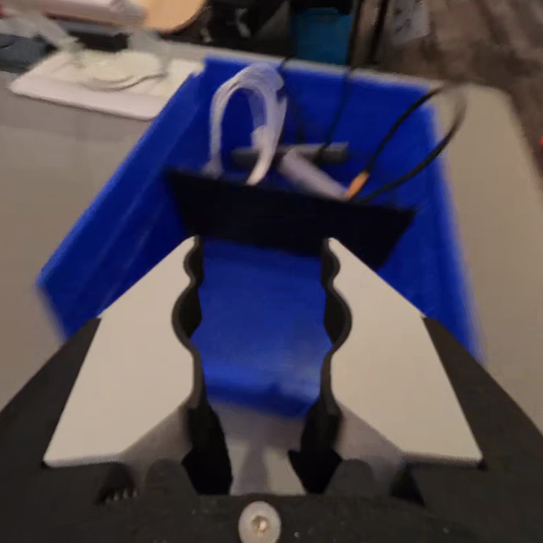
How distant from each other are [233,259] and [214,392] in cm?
13.7

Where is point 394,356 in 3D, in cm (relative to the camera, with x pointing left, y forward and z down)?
(-2.8, 8.1, 1.9)

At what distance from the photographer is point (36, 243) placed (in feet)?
1.060

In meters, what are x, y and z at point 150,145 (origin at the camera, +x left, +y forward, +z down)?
(0.088, 0.262, -0.091)

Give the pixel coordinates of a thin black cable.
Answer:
[427, 161]

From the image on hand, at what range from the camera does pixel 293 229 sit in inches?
11.85

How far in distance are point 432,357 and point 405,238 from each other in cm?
21.5

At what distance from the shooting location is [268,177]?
0.395 metres

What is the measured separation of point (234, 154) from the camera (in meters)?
0.389

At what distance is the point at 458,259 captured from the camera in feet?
0.662

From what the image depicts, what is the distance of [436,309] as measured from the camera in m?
0.208

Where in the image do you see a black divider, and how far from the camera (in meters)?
(282,218), 0.293 meters

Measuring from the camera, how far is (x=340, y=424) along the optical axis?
2.76 inches

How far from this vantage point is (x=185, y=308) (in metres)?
0.099
